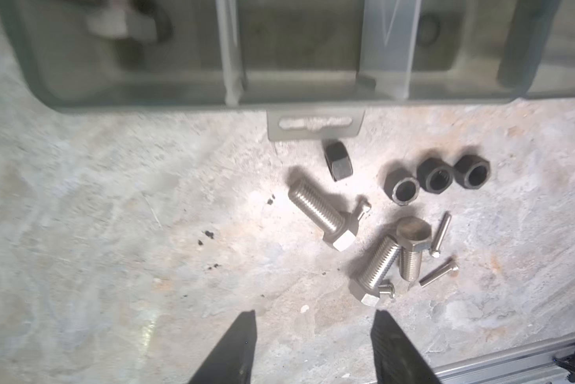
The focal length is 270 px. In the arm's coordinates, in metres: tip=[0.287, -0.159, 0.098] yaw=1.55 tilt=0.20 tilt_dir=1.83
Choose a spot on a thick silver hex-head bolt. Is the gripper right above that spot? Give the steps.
Thick silver hex-head bolt: pixel (412, 229)
Going straight down, the gripper lands at: (290, 196)
Error right in the picture ≈ 0.089 m
Error up in the picture ≈ -0.032 m
Picture right, in the arm's axes = (cos(yaw), sin(yaw)) = (cos(1.55), sin(1.55)) = (0.021, 1.000)
Picture up, in the arm's axes = (-sin(yaw), cos(yaw)) = (-1.000, 0.021)
Move = error right * picture right + error up * picture up = 0.089 * (0.021, 1.000) + (-0.032) * (-1.000, 0.021) = (0.034, 0.088) m
Goal = tip + move = (0.287, -0.159) + (0.034, 0.088) = (0.321, -0.071) m
Distance to move = sqrt(0.034^2 + 0.088^2) = 0.094 m
Lined up (within 0.02 m)? 0.094 >= 0.02, so no
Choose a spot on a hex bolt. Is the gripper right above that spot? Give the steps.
Hex bolt: pixel (446, 217)
Going straight down, the gripper lands at: (290, 196)
Error right in the picture ≈ 0.125 m
Error up in the picture ≈ -0.033 m
Picture right, in the arm's axes = (cos(yaw), sin(yaw)) = (cos(1.55), sin(1.55)) = (0.021, 1.000)
Picture up, in the arm's axes = (-sin(yaw), cos(yaw)) = (-1.000, 0.021)
Move = error right * picture right + error up * picture up = 0.125 * (0.021, 1.000) + (-0.033) * (-1.000, 0.021) = (0.036, 0.124) m
Goal = tip + move = (0.287, -0.159) + (0.036, 0.124) = (0.323, -0.035) m
Distance to move = sqrt(0.036^2 + 0.124^2) = 0.129 m
Lined up (within 0.02 m)? 0.129 >= 0.02, so no
